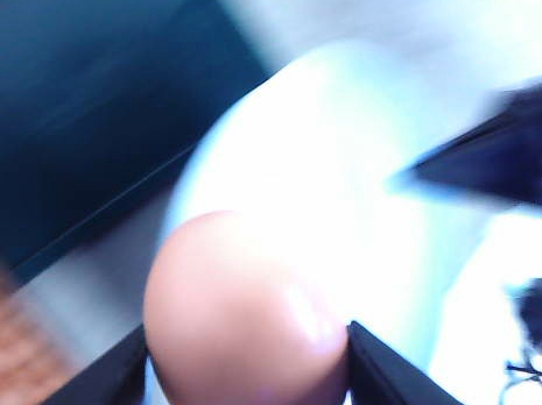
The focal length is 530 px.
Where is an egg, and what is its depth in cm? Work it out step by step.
Position in the image: (246, 334)
Edge pixels: (168, 401), (316, 282)
Apparent size = √((316 − 168)² + (401 − 282)²) = 190 px
True size ≈ 4.0 cm
Distance = focal length × true size ÷ apparent size = 530 × 4.0 ÷ 190 = 11.2 cm
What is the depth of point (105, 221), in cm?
33.2
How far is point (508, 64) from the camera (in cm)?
59.1
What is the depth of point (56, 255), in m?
0.312
